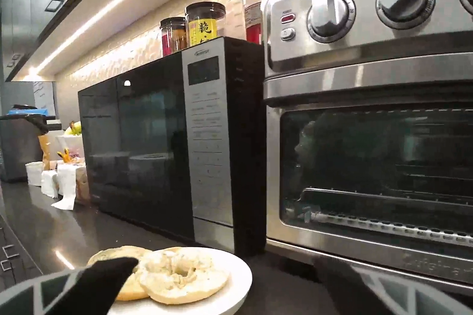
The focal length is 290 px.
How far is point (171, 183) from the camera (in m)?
0.484
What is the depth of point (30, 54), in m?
1.284
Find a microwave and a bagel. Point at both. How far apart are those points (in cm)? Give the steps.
Microwave: at (174, 131), depth ~ 45.5 cm
Bagel: at (177, 275), depth ~ 33.0 cm
Difference across the image ~ 18.8 cm
Depth difference = 45.5 - 33.0 = 12.5 cm
Total distance = sqrt(difference across the image**2 + depth difference**2) = sqrt(18.8**2 + 12.5**2) = 22.6 cm
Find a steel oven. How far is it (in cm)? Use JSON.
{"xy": [448, 162], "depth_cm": 23.1}
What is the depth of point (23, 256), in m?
0.538
